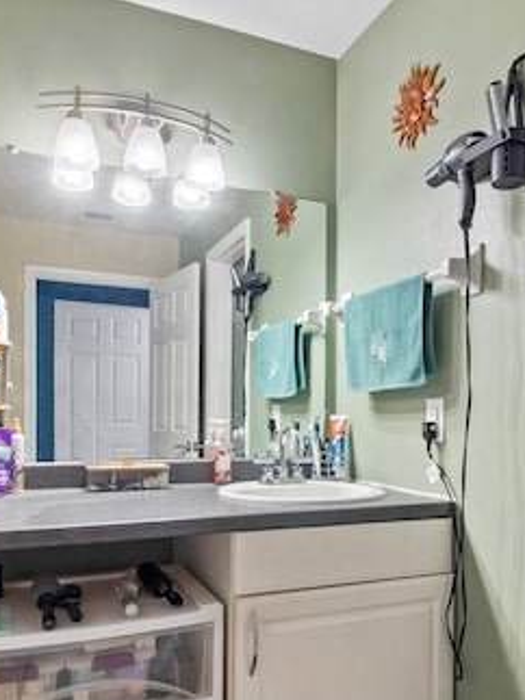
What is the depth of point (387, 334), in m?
1.778
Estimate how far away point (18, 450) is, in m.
1.753
